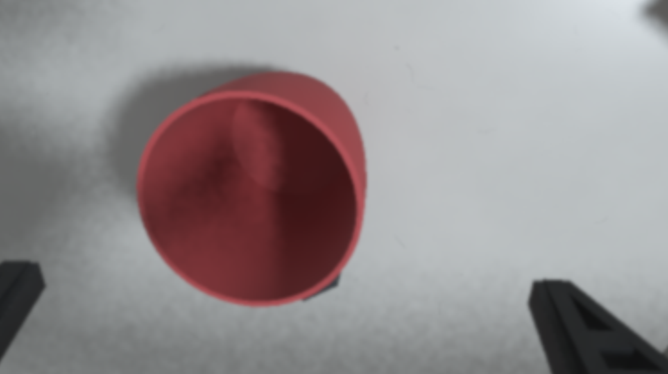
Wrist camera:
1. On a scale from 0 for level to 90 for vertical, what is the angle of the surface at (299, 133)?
0°
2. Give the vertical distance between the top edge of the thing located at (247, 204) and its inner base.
97 mm
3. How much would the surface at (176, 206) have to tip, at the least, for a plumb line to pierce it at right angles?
87°
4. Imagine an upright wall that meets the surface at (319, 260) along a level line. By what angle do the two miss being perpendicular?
88°
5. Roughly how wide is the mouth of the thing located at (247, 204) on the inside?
91 mm
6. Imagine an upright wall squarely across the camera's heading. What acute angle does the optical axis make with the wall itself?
23°
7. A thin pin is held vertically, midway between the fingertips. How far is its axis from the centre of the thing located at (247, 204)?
54 mm
